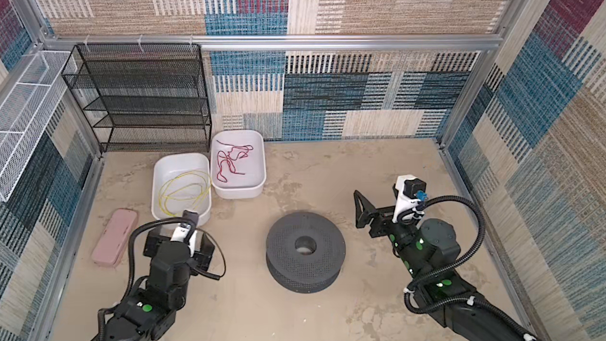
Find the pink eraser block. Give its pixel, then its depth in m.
(119, 227), 0.997 m
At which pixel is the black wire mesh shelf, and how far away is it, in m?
(135, 97), 1.122 m
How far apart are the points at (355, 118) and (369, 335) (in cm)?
69.0
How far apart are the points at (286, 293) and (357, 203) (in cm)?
30.0
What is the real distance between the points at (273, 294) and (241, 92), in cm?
60.4
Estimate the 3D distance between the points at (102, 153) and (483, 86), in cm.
123.1
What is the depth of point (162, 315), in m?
0.59
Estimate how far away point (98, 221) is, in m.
1.05
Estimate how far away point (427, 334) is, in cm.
83.7
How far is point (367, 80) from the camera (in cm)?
111.3
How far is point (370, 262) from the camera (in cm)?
95.8
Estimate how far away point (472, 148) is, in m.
1.14
